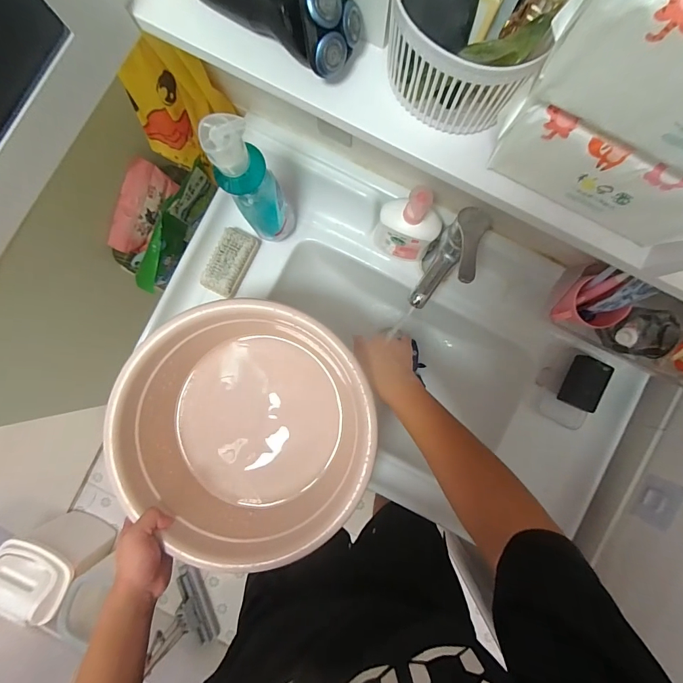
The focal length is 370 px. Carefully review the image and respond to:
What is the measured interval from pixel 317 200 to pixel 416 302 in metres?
0.275

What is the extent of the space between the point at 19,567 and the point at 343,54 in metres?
1.568

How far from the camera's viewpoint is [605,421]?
0.634 meters

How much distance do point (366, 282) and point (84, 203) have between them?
64.8 cm

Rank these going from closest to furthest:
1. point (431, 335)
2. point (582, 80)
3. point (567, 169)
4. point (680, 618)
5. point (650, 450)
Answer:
1. point (582, 80)
2. point (567, 169)
3. point (680, 618)
4. point (650, 450)
5. point (431, 335)

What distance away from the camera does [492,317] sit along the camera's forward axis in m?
0.693

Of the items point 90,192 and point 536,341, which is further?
point 90,192

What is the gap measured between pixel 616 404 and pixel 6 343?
1136 mm

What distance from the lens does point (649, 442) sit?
23.80 inches

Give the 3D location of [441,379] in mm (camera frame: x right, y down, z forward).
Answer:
(208, 80, 774)

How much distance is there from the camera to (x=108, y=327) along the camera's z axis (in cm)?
97.0

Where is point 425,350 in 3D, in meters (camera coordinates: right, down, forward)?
(0.179, 0.019, 0.796)

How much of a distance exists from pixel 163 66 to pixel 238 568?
70.0cm

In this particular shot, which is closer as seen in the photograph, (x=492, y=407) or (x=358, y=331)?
(x=492, y=407)

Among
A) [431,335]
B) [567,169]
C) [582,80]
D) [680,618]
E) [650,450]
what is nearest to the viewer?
[582,80]

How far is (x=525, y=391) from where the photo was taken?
67.9 cm

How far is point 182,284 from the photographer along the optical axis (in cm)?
64.9

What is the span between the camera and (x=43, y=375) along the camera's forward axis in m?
0.824

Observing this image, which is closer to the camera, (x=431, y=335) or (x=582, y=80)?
(x=582, y=80)

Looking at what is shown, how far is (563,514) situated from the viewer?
624mm

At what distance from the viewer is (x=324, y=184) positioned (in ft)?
2.136

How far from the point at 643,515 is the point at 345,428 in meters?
0.456

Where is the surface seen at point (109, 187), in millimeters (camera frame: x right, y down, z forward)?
(-543, -360, 869)
